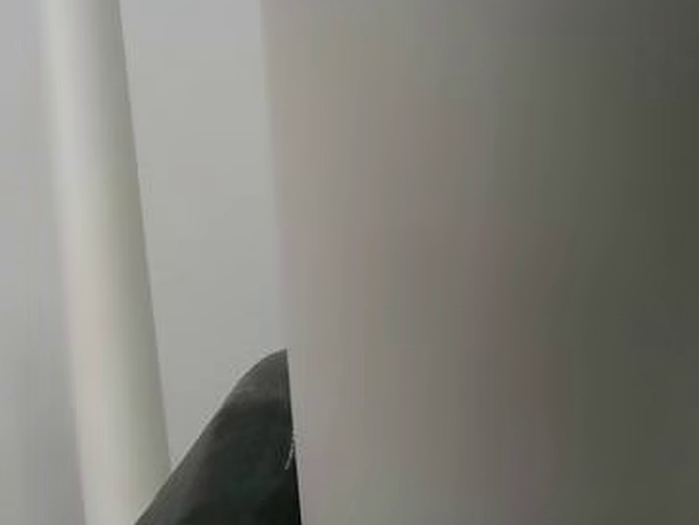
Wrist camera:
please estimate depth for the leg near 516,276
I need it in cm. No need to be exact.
It's roughly 5 centimetres from the lens.
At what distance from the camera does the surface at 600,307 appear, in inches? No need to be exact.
It's 2 inches away.
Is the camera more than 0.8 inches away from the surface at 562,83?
yep
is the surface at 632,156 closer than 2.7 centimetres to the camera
nope
